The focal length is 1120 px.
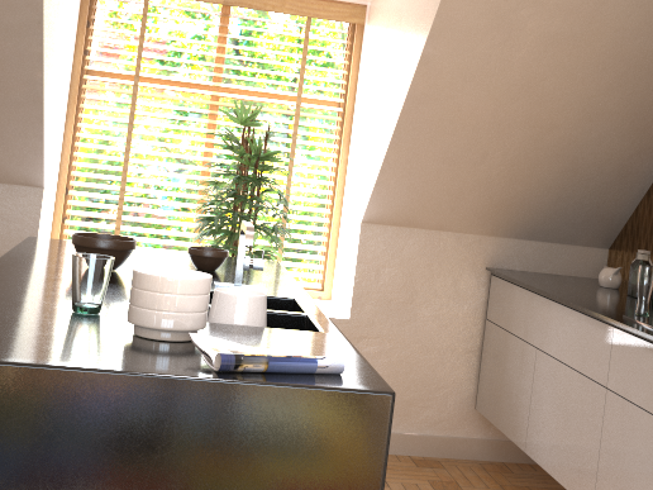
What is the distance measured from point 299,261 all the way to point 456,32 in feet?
6.68

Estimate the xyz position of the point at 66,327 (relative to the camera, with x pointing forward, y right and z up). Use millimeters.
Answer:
(2627, -590, -183)

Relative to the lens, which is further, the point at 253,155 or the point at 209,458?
the point at 253,155

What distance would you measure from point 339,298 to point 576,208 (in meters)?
1.28

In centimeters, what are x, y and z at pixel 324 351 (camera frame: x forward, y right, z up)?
(269, 0, -25)

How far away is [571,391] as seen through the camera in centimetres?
426

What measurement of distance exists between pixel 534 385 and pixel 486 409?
25.9 inches

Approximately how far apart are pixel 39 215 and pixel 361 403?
3.18 meters

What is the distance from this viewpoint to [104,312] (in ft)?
9.51

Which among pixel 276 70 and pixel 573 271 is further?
pixel 276 70

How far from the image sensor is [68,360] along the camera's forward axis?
7.45 feet

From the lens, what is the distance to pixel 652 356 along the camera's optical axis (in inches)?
141

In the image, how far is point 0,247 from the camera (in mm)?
5123

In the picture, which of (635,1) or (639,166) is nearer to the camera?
(635,1)

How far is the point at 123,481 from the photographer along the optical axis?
88.3 inches

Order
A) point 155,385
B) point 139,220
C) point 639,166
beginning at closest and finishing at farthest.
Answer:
point 155,385 < point 639,166 < point 139,220

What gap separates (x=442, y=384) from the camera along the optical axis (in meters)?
5.47

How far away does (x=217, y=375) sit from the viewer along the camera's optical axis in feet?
7.48

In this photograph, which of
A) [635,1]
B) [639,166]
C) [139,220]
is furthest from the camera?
[139,220]

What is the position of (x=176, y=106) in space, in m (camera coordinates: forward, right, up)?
(5.73, -0.76, 0.70)

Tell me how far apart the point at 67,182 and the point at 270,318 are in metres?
2.83

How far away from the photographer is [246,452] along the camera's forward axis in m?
2.27

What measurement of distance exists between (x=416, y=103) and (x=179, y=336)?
2.30 meters
